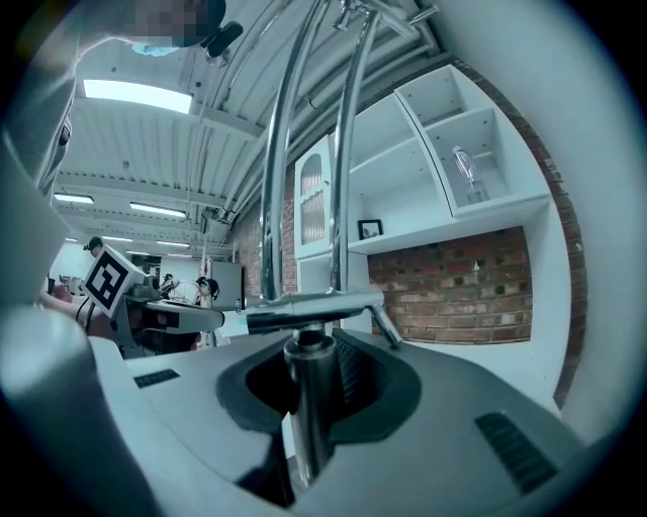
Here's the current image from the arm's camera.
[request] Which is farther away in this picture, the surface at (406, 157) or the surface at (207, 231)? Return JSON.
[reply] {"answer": "surface at (207, 231)"}
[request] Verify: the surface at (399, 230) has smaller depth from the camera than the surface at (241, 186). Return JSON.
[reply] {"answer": true}
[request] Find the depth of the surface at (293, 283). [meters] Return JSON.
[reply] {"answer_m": 1.3}
